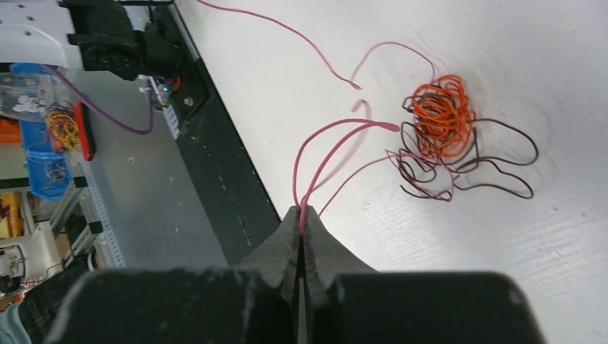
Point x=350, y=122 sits 336 mm from the camera.
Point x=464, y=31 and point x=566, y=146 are 124 mm apart.
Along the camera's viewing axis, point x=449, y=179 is 284 mm out.
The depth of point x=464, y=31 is 266 mm.
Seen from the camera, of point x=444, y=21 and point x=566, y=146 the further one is point x=444, y=21.
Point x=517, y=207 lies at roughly 257 mm from the camera.
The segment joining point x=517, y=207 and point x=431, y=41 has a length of 163 mm.
